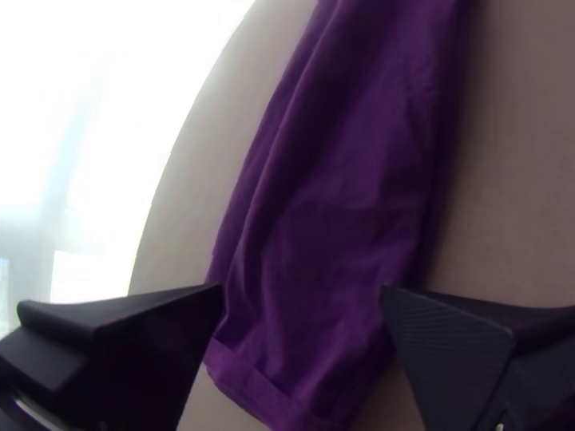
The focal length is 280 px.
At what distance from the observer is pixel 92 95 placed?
1.182 ft

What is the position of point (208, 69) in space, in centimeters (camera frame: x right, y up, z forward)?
(-12.4, 22.6, 37.4)

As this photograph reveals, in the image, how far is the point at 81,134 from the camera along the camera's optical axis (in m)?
0.368

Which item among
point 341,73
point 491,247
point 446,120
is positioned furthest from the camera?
point 341,73

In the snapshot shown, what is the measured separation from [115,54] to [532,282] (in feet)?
1.965

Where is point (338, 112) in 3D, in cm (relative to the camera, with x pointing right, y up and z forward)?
(3.0, 6.1, 15.4)

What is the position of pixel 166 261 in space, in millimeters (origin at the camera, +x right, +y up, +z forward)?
(-138, -51, 289)

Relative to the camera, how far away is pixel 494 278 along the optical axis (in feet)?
0.324

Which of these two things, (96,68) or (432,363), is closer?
(432,363)

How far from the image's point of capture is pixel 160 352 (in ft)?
0.211

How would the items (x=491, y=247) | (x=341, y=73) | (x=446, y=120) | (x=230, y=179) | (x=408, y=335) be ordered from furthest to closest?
1. (x=230, y=179)
2. (x=341, y=73)
3. (x=446, y=120)
4. (x=491, y=247)
5. (x=408, y=335)

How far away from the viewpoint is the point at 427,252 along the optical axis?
121 mm

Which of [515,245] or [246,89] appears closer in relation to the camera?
[515,245]

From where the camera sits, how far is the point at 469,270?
0.108 metres

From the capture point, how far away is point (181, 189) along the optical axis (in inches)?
12.11

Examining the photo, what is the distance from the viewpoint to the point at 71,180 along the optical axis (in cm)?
37.6

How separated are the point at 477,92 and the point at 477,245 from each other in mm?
90

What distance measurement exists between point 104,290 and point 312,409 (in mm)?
510

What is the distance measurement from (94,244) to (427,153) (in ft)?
1.776

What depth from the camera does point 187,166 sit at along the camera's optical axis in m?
0.315

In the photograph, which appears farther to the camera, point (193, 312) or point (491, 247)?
point (491, 247)

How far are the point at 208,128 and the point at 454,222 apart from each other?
27.8 centimetres

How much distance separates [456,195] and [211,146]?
24.7 cm
